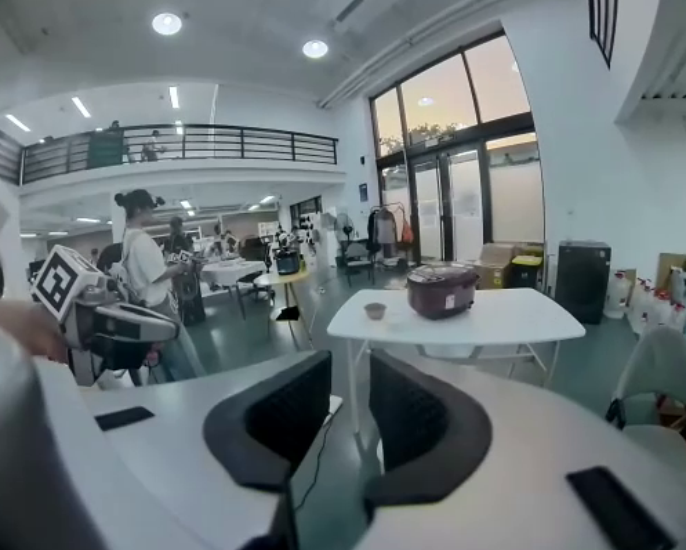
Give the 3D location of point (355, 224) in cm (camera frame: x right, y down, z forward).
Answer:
(31.8, -130.8, 531.2)

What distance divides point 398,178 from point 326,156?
2059 millimetres

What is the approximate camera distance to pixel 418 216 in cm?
426.5

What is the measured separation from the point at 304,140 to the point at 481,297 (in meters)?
5.269

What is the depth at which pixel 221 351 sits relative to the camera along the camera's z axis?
2102mm

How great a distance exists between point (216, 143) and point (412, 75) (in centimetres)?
452.3

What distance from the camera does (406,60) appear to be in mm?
2858

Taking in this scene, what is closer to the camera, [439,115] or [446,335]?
[446,335]

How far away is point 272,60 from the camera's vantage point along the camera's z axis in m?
3.180

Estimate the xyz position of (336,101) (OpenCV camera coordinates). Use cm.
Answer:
(-24.1, -462.4, 450.3)

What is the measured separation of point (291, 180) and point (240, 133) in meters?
1.600

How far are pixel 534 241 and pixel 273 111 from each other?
6.172 meters

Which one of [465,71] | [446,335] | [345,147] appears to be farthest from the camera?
[345,147]

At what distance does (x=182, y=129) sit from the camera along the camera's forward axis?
123.59 inches

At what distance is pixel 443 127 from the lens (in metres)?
3.194

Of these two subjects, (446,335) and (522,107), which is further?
(522,107)

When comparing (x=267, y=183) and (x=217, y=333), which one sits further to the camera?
(x=267, y=183)

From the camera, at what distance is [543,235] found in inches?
95.97

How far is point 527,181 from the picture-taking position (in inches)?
94.89

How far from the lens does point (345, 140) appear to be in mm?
4869

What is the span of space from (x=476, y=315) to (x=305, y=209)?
598.9 cm

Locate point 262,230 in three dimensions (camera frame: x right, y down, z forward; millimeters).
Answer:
(-2212, -1197, 5483)

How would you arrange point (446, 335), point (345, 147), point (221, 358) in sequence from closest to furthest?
point (446, 335), point (221, 358), point (345, 147)
